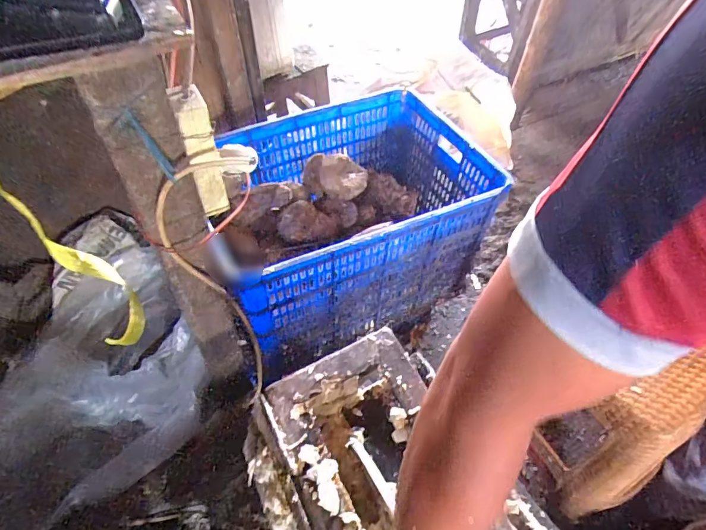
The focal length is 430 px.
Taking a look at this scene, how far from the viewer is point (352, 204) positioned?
109.9cm

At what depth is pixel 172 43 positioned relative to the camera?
0.471 metres

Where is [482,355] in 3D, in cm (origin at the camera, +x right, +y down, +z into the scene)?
(8.9, 6.2, 29.5)

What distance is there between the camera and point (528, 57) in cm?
156.4

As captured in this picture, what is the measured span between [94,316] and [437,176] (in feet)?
3.209

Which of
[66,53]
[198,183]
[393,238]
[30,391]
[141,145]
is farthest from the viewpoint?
[30,391]

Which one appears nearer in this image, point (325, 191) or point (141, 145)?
point (141, 145)

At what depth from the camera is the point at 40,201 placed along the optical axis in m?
1.068

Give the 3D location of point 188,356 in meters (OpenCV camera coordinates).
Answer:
(-0.399, 0.222, 1.040)

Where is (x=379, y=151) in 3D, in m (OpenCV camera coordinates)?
(0.071, -0.306, 1.161)

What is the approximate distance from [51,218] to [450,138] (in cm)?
102.1

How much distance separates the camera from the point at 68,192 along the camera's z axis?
42.48 inches

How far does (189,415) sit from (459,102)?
105.4cm

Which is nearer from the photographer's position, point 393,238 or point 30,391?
point 393,238

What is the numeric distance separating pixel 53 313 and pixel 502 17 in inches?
89.56

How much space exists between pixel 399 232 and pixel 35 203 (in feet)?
2.997

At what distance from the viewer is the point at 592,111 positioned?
1.740 meters

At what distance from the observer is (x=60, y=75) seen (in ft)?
1.404

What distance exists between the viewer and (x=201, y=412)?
1.045 m

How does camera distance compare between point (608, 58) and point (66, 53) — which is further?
point (608, 58)

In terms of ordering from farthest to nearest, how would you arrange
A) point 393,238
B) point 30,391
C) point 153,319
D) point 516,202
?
point 516,202 → point 153,319 → point 30,391 → point 393,238

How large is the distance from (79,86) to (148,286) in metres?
0.787

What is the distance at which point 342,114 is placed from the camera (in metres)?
1.061
